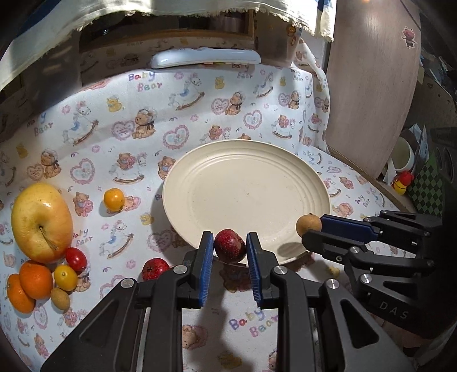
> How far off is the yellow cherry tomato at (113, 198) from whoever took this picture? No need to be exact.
18 cm
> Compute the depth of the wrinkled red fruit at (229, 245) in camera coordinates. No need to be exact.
12 cm
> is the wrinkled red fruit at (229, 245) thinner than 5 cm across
yes
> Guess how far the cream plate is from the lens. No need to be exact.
22 cm
